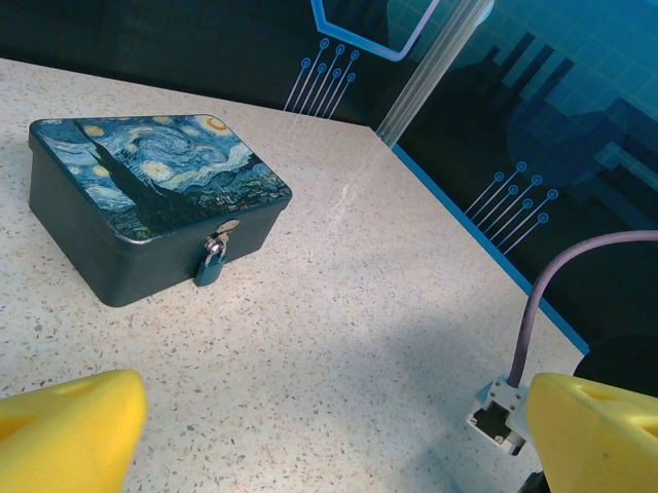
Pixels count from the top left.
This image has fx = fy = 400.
- the starry tin at (154, 195) depth along approach from fingertips: 20.1 centimetres
- the padlock at (213, 262) offset from gripper (L/R): 10.2 centimetres to the left
- the padlock at (213, 262) distance from viewpoint: 33.5 centimetres
- hand lateral shift for the starry tin at (154, 195): 13.0 centimetres to the left
